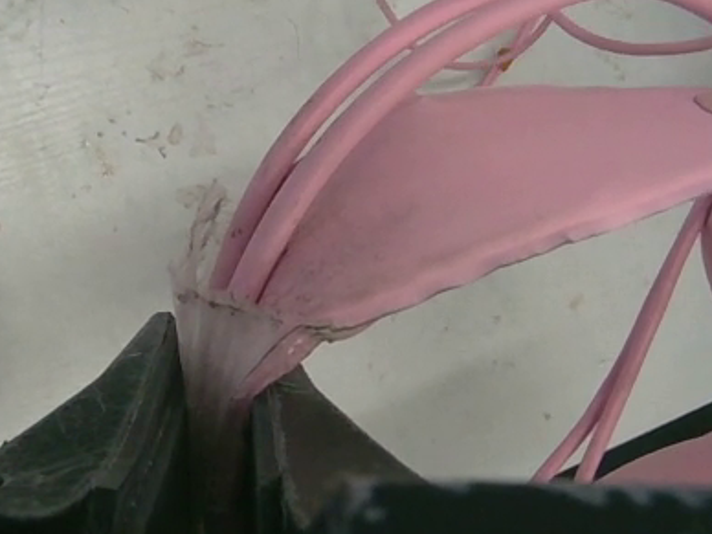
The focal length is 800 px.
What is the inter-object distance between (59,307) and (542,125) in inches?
11.81

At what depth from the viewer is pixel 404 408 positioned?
0.46 meters

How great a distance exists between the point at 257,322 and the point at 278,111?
12.44 inches

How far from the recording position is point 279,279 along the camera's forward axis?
118mm

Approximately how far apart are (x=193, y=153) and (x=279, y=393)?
31.4 cm

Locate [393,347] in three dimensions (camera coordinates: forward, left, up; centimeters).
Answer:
(45.6, -1.9, -4.5)

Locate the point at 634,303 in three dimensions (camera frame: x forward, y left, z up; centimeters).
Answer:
(52.4, -17.1, -2.2)

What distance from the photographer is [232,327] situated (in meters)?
0.11

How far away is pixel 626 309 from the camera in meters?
0.52

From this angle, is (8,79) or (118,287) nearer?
(8,79)

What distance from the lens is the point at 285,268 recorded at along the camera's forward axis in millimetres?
119

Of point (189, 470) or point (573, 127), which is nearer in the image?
point (189, 470)

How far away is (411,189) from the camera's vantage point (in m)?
0.13

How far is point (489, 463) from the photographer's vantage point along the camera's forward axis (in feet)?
1.60

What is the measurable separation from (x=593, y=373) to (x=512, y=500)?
1.647 ft

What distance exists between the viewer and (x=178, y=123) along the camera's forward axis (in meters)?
0.39

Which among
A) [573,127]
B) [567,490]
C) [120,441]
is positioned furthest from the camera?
[573,127]

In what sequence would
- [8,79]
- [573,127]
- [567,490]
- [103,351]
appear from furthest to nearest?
[103,351], [8,79], [573,127], [567,490]

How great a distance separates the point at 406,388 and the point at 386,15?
208mm

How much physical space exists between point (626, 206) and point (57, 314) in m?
0.31

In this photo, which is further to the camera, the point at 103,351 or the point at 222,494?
the point at 103,351

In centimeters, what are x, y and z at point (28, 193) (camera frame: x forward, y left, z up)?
(36.5, 15.8, 3.5)

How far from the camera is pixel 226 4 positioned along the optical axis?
399mm
